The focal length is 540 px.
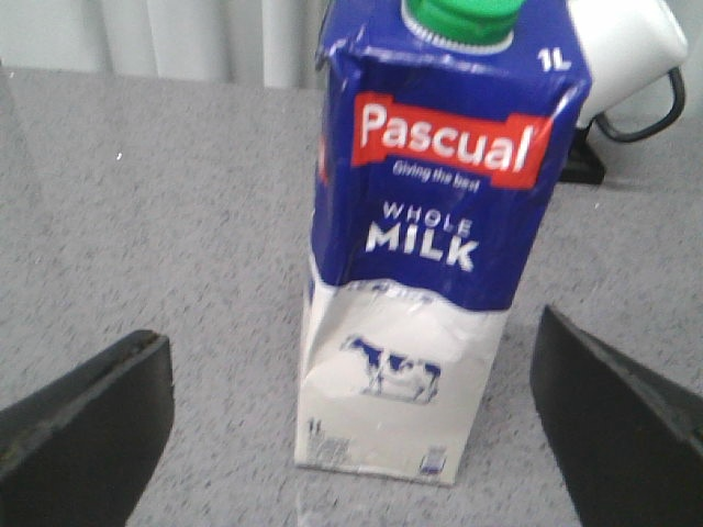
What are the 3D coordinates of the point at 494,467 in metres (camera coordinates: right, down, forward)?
(0.069, 0.109, 0.264)

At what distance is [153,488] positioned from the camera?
0.244 metres

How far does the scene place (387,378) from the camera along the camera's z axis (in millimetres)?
210

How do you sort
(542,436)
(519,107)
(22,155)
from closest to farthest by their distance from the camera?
(519,107) → (542,436) → (22,155)

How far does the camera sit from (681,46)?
387mm

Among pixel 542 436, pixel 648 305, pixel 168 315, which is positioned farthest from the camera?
pixel 648 305

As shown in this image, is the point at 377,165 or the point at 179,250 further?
the point at 179,250

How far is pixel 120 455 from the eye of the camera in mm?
92

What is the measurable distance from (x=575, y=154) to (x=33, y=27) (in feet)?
1.854

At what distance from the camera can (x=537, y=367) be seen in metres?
0.117

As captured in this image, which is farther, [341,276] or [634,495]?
[341,276]

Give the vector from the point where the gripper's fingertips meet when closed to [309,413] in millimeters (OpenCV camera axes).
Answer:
(-18, 39, 111)

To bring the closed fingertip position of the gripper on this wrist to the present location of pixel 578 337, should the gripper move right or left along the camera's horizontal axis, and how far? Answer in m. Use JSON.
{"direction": "right", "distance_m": 0.044}

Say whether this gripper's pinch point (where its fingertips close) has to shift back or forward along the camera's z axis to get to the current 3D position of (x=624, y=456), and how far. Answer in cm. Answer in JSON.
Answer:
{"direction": "back", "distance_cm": 3.2}

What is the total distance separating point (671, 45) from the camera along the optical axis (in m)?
0.380

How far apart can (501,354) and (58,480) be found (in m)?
0.282

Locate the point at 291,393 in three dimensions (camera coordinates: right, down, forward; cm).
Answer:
(-3.2, 8.1, 28.9)

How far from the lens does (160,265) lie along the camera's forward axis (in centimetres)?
36.3

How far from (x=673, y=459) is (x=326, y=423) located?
0.173 meters

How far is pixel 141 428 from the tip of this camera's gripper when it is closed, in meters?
0.042

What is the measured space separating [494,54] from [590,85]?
0.087 feet

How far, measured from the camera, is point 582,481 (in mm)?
99

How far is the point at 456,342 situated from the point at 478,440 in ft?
0.348

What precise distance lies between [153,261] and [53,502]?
308 millimetres

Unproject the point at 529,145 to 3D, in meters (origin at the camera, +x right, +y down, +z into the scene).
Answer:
(0.049, -0.027, 0.150)

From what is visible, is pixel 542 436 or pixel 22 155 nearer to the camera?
pixel 542 436

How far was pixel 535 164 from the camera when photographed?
0.503ft
